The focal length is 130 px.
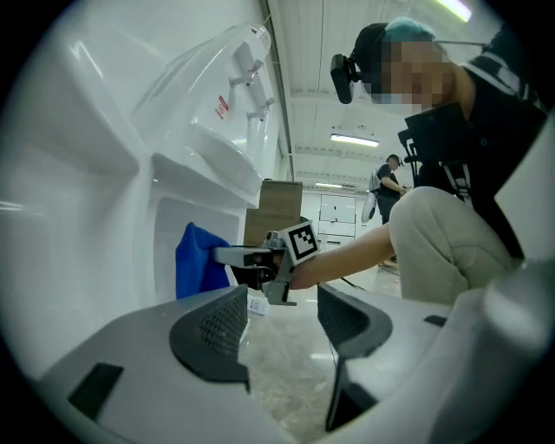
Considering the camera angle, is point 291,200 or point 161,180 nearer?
point 161,180

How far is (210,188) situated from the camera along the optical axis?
189 mm

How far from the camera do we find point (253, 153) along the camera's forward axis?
349 millimetres

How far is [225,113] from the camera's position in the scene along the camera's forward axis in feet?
0.700

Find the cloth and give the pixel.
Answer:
(195,261)

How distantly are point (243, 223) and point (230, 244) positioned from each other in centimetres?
7.7

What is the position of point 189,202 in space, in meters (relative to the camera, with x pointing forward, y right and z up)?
(0.187, -0.143, 0.031)

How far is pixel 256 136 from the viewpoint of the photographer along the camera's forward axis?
0.353 meters

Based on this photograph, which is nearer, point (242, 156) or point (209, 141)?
point (209, 141)

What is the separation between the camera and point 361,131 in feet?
6.708

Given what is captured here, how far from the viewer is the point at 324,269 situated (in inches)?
9.36

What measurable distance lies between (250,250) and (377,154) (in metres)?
3.755

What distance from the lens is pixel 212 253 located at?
0.211 meters

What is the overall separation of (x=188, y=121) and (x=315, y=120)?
2840 millimetres

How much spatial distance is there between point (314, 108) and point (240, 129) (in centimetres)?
247.6

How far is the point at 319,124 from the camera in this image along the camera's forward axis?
2.175m

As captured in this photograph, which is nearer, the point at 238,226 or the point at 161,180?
the point at 161,180

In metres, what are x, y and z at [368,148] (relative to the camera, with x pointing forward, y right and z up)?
(2.423, 2.083, 1.672)
